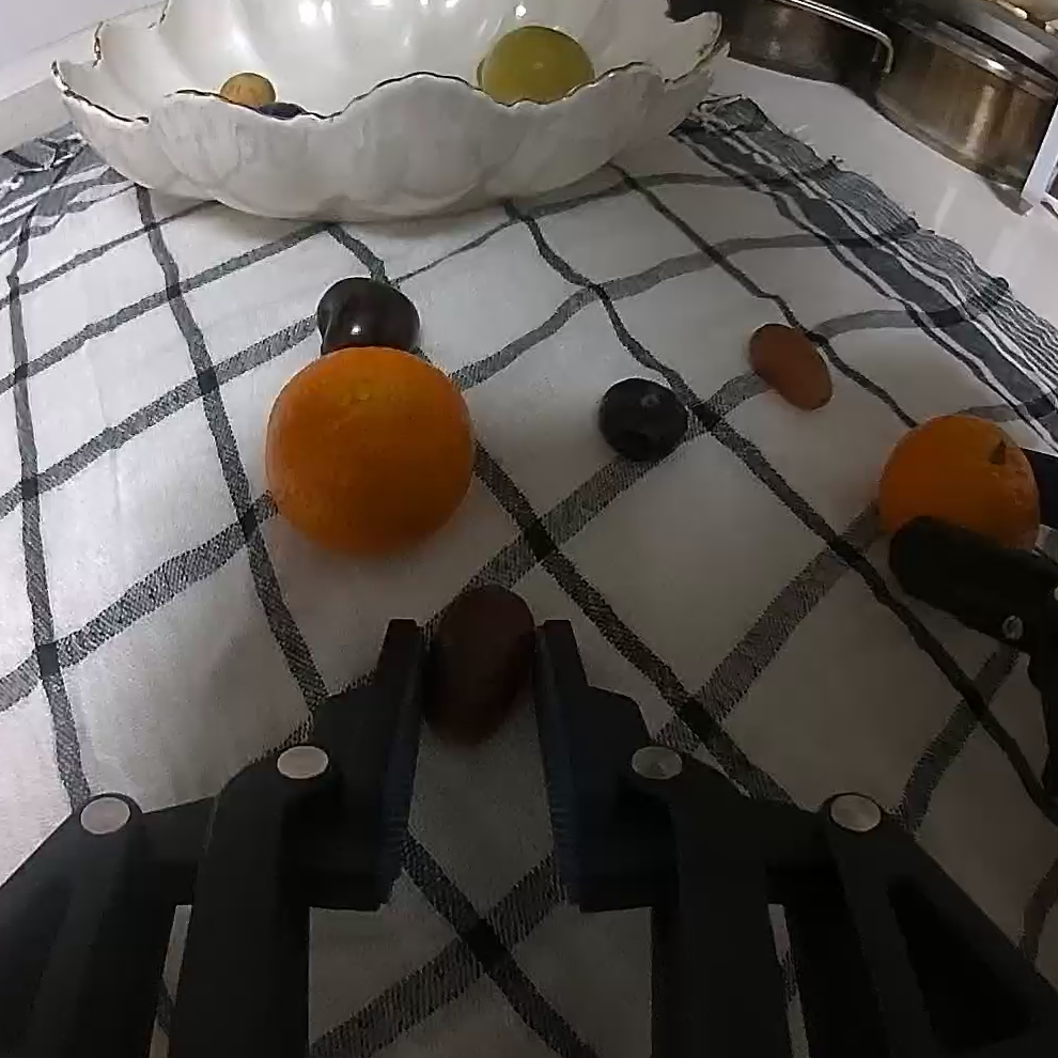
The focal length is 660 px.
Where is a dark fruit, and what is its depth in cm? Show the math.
Position in the image: (642, 418)
Edges: (611, 388), (672, 450)
Span in pixels = √((672 − 611)² + (450 − 388)²) = 87 px
Real span ≈ 2.2 cm
Depth = focal length × real span / span in pixels = 660 × 2.2 / 87 = 16.7 cm
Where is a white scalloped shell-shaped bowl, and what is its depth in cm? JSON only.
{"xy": [380, 47], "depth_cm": 32.1}
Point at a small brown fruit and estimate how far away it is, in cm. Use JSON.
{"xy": [779, 351], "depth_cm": 17.5}
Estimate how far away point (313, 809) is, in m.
0.070
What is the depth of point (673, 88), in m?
0.184
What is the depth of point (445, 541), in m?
0.146
